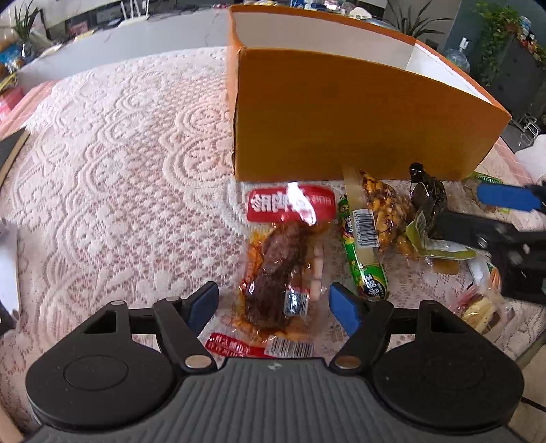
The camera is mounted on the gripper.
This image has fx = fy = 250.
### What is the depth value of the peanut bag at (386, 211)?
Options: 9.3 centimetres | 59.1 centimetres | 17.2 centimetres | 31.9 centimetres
17.2 centimetres

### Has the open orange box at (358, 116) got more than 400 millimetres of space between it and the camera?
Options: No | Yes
No

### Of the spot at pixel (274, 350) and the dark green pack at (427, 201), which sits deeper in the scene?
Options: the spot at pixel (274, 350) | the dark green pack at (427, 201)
the dark green pack at (427, 201)

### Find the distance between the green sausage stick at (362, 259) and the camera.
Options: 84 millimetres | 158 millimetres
158 millimetres

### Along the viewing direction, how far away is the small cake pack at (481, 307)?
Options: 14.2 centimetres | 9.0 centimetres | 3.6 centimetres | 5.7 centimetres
14.2 centimetres

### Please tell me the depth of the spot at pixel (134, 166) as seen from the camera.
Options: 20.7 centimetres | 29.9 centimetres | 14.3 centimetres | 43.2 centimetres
20.7 centimetres

